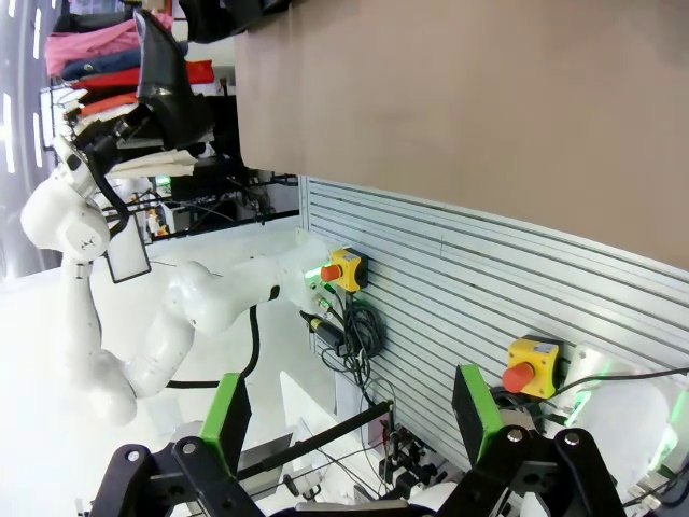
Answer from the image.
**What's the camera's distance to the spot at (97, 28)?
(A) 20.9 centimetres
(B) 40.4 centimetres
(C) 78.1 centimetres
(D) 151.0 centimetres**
D

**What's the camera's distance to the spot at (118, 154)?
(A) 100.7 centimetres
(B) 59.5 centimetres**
B

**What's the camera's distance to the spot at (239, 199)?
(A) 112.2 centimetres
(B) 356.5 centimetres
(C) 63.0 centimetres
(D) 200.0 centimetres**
B

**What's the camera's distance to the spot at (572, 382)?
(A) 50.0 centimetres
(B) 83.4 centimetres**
A

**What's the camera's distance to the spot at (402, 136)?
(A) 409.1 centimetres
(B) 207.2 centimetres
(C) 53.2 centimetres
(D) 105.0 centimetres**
C

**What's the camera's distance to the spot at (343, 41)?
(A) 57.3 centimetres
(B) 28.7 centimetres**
A

